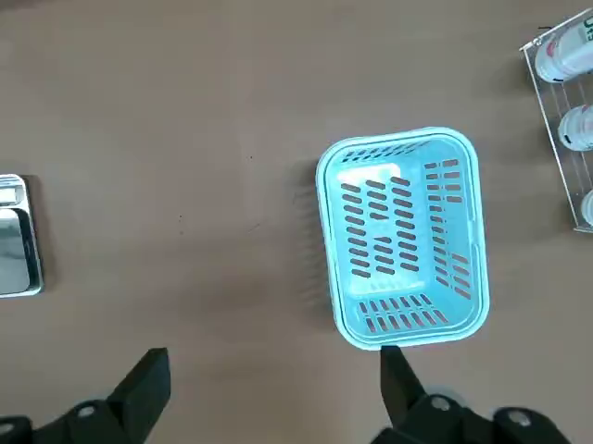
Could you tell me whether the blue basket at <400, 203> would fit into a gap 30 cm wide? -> yes
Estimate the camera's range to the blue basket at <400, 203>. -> 23.0 in
